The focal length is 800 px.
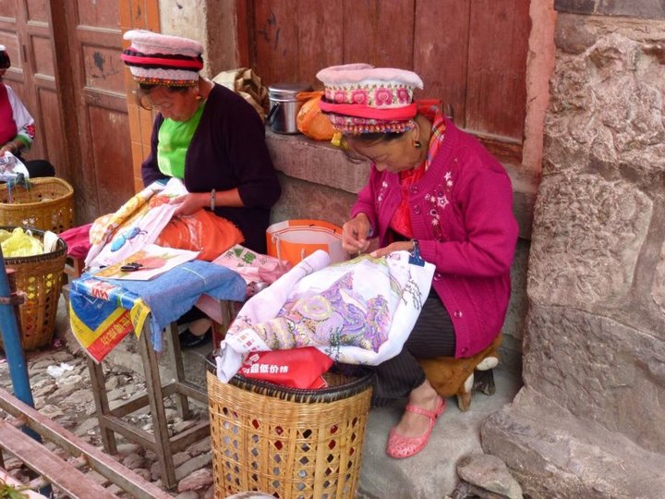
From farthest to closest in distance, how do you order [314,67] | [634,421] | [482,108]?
[314,67] → [482,108] → [634,421]

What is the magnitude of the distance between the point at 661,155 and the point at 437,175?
0.75 metres

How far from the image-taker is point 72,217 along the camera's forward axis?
17.4 feet

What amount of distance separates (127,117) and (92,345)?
2.77 m

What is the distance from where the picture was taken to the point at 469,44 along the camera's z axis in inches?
131

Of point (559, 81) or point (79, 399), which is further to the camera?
point (79, 399)

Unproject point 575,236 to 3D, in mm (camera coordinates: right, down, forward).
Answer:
(781, -43, 2562)

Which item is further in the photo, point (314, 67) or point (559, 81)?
point (314, 67)

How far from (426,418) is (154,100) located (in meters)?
1.88

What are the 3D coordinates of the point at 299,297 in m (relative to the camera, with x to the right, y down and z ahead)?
(-0.11, 0.16, 2.67)

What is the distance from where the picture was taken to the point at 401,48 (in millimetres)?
3619

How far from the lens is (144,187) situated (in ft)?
14.7

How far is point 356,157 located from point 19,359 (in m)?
1.67

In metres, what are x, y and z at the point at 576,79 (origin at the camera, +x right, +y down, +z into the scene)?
(0.74, -0.52, 2.43)

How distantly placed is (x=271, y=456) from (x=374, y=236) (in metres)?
0.99

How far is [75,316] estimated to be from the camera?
2994mm

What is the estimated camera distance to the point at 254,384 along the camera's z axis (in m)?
2.52

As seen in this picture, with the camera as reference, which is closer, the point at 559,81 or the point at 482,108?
the point at 559,81

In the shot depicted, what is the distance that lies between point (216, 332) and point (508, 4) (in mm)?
1869

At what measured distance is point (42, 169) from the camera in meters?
5.66

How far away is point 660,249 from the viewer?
2387mm

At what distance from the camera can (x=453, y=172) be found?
273cm

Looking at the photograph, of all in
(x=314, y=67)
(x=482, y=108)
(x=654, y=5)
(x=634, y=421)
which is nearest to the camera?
(x=654, y=5)
